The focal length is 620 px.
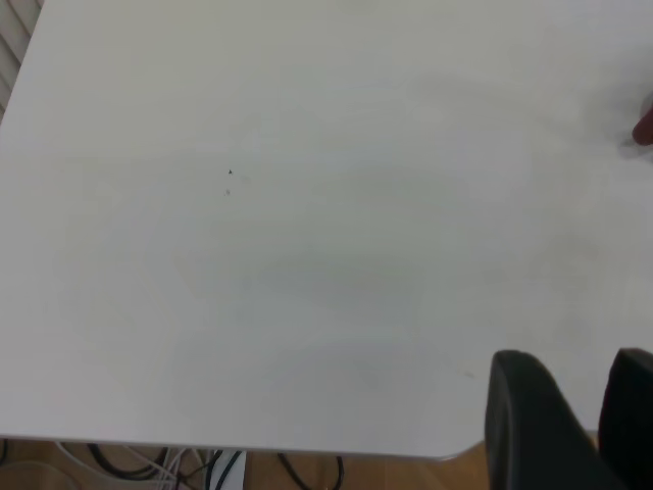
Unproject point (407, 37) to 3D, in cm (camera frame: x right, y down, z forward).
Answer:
(7.3, -21.2, 61.9)

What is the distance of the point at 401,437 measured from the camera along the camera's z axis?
0.440 meters

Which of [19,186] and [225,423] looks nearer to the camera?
[225,423]

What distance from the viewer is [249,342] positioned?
1.552 feet

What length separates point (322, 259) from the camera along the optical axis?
0.505 meters

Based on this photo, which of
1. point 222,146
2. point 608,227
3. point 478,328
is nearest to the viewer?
point 478,328

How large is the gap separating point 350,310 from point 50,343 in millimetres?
227

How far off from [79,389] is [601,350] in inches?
15.13

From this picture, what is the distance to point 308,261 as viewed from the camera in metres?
0.504

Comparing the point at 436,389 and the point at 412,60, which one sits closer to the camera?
the point at 436,389

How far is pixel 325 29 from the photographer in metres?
0.624

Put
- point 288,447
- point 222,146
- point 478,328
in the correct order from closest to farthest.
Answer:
point 288,447 → point 478,328 → point 222,146

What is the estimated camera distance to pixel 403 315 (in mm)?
482

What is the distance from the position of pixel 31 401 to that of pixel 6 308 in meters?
0.080

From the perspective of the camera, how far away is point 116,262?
1.656ft

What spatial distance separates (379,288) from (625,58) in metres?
0.343

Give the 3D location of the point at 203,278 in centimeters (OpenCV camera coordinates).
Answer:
(-10.3, 2.0, 49.8)

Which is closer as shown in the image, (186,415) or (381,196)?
(186,415)

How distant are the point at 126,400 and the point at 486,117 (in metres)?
0.387

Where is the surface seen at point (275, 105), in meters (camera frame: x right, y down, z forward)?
(-0.053, -0.136, 0.579)

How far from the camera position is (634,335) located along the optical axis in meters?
0.473

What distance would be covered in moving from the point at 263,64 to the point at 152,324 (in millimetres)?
275

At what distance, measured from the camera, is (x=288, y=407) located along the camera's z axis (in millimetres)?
450
